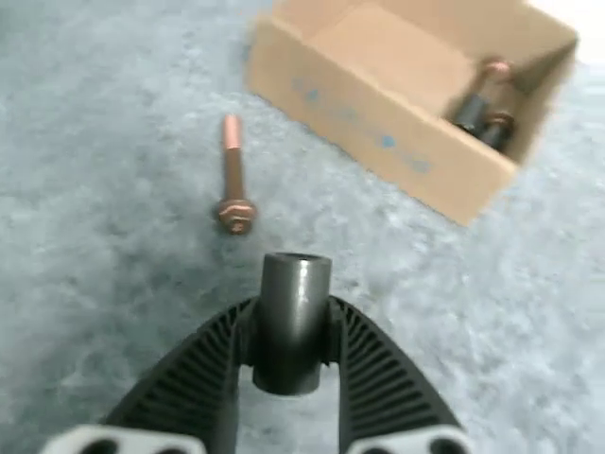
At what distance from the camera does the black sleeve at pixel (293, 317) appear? Around 11.5 centimetres.
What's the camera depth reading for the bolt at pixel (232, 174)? Around 21.8 centimetres.
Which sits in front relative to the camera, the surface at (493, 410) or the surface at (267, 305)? The surface at (267, 305).
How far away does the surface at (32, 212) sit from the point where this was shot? Around 19.2 centimetres.
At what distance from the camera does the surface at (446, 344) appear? Around 20.1 centimetres.
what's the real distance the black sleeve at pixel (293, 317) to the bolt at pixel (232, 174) Around 12.1 centimetres.
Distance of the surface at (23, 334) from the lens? Around 16.6 centimetres.
